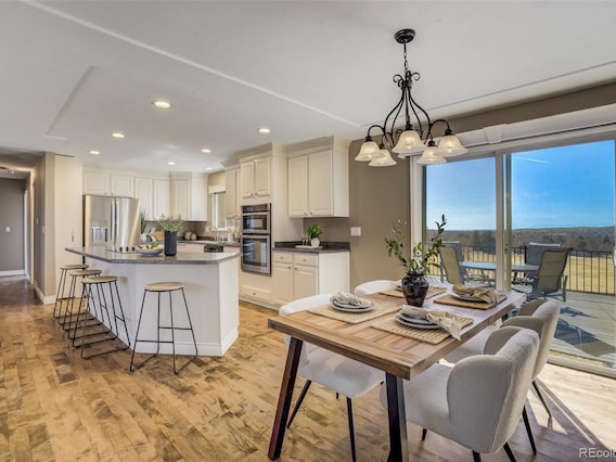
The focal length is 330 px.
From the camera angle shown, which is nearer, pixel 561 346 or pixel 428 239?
pixel 561 346

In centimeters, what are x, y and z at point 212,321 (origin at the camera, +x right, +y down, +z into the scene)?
(-93, 87, 311)

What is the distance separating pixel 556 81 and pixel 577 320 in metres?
2.12

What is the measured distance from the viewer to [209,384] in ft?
8.33

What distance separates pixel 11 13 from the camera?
175 centimetres

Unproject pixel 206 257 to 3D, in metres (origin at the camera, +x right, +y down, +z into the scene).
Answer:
(-0.99, 0.26, 3.15)

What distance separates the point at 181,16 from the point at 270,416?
2.48 metres

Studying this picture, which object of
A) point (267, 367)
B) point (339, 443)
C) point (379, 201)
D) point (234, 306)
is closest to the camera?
point (339, 443)

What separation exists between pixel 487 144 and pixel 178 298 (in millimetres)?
3482

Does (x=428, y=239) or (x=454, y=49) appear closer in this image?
(x=454, y=49)

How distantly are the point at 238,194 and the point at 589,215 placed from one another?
4.53 m

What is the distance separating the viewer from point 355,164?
14.8ft

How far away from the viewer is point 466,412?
1.25 m

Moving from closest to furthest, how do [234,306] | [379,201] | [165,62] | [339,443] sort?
[339,443] → [165,62] → [234,306] → [379,201]

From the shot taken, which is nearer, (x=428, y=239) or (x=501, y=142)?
(x=501, y=142)

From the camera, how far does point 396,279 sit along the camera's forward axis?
4.04 m

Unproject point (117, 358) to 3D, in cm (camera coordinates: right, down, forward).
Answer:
(-178, 119, 301)

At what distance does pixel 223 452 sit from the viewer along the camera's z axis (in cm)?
178

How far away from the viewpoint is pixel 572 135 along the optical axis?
115 inches

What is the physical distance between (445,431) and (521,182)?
2.80 metres

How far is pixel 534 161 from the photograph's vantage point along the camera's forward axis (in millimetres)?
3206

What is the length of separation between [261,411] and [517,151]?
130 inches

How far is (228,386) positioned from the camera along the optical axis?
2.51 meters
